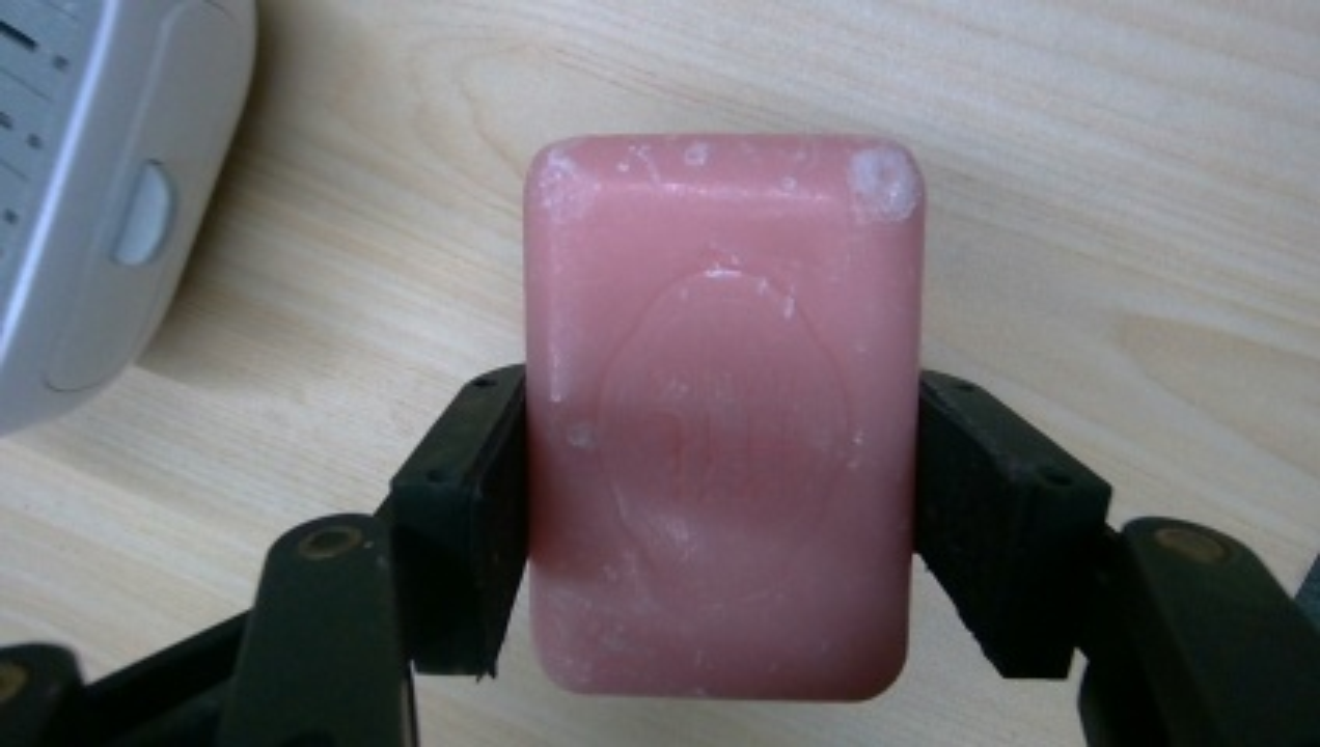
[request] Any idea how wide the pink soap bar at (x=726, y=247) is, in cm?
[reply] 4.8 cm
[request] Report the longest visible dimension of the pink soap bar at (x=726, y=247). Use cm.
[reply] 7.0 cm
